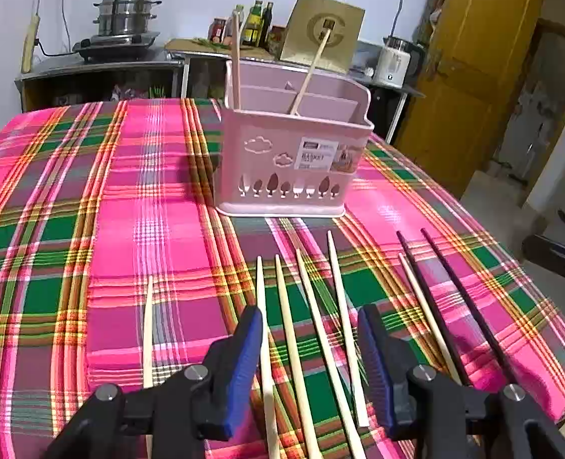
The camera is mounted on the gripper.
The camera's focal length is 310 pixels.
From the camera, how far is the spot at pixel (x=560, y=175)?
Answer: 198.0 centimetres.
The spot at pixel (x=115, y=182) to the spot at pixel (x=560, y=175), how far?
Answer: 326.0 centimetres.
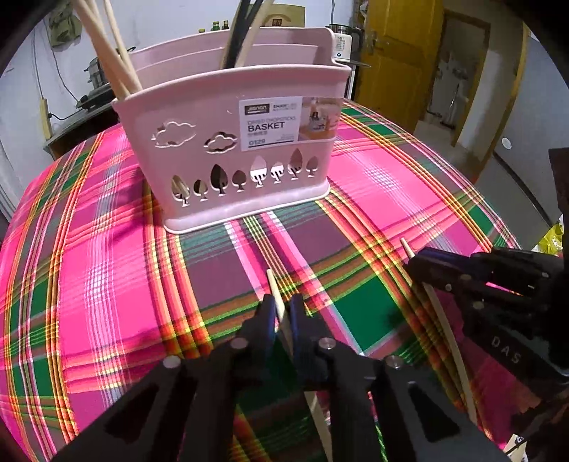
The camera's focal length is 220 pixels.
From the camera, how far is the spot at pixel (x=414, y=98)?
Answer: 127.0 centimetres.
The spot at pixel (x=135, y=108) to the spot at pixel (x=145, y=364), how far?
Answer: 14.4 centimetres.
